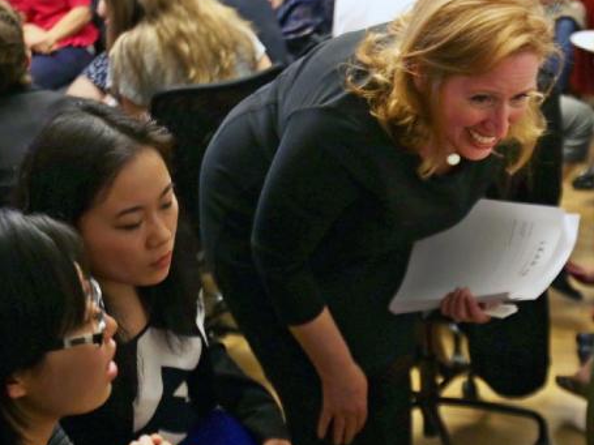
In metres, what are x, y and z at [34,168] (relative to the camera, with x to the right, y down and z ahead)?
(-0.40, -0.08, 1.74)

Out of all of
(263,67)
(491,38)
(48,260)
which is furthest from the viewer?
(263,67)

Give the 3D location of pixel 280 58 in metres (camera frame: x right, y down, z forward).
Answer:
(-0.05, -0.55, 3.71)

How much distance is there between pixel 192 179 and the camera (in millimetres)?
2982

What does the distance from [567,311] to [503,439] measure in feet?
2.51

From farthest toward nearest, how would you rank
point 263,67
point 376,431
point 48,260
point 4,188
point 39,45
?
point 39,45, point 263,67, point 4,188, point 376,431, point 48,260

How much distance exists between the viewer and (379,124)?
1774 mm

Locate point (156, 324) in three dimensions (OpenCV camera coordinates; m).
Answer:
(-0.24, 0.17, 1.88)

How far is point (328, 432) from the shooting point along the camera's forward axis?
84.4 inches

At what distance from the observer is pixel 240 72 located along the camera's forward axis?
330cm

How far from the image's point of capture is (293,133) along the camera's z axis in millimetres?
1803

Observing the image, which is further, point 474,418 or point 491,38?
point 474,418

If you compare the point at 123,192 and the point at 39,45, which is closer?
the point at 123,192

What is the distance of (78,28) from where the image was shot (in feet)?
15.1

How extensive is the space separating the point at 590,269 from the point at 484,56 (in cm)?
192

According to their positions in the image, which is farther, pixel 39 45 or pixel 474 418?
pixel 39 45

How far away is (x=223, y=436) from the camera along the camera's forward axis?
78.8 inches

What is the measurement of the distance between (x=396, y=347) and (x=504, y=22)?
0.76 metres

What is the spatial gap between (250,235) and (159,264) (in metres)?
0.28

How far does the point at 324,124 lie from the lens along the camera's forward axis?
5.82ft

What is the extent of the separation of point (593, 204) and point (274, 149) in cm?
282

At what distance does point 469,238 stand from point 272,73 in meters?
0.85

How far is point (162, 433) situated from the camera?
193 centimetres
